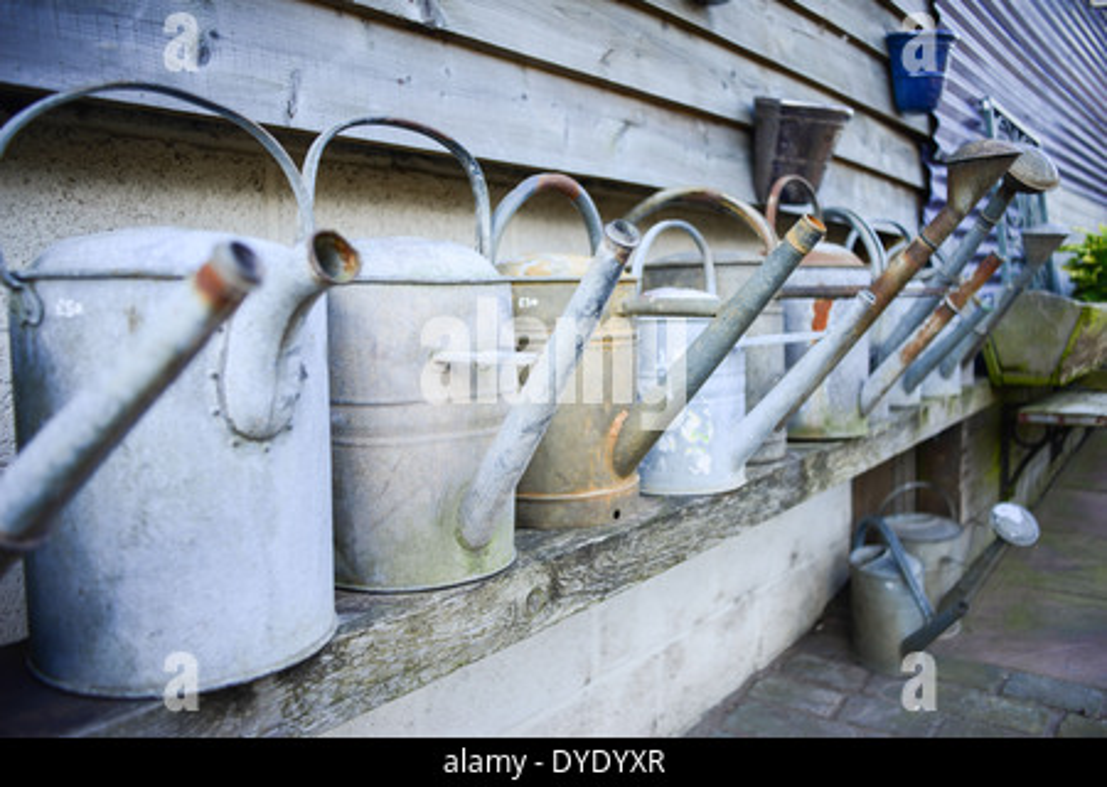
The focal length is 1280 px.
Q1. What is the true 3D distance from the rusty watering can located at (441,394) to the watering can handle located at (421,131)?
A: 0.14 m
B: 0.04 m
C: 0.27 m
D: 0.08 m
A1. C: 0.27 m

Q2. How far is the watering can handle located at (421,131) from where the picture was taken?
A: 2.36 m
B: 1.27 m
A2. B: 1.27 m

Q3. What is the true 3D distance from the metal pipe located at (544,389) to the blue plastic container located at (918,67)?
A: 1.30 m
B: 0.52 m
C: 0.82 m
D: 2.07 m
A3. D: 2.07 m

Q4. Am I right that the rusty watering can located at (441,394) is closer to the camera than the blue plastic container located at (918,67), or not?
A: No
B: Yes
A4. B: Yes

